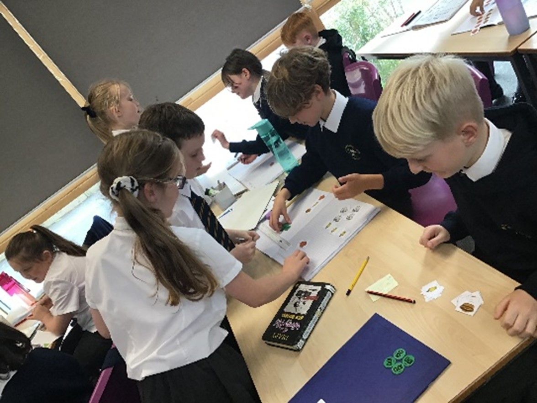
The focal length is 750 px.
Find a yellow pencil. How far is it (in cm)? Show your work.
Pixel: (357, 276)
Endpoints: (347, 295), (368, 256)
Span in the image = √((368 − 347)² + (295 − 256)²) = 44 px
Physical span ≈ 12.1 cm
Distance = focal length × physical span / span in the image = 750 × 12.1 / 44 = 206.2 cm
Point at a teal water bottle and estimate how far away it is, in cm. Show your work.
Pixel: (275, 144)
Endpoints: (259, 121), (292, 167)
Span in the image = √((292 − 259)² + (167 − 121)²) = 57 px
Physical span ≈ 23.3 cm
Distance = focal length × physical span / span in the image = 750 × 23.3 / 57 = 306.6 cm
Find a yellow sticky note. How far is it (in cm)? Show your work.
Pixel: (382, 286)
Endpoints: (368, 294), (394, 278)
Span in the image = √((394 − 368)² + (294 − 278)²) = 31 px
Physical span ≈ 8.1 cm
Distance = focal length × physical span / span in the image = 750 × 8.1 / 31 = 196.0 cm
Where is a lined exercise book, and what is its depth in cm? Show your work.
Pixel: (316, 229)
Endpoints: (261, 251), (373, 205)
Span in the image = √((373 − 261)² + (251 − 205)²) = 121 px
Physical span ≈ 38.0 cm
Distance = focal length × physical span / span in the image = 750 × 38.0 / 121 = 235.5 cm
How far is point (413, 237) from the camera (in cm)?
209.6
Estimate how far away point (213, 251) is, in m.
2.044
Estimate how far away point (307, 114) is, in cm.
243.2
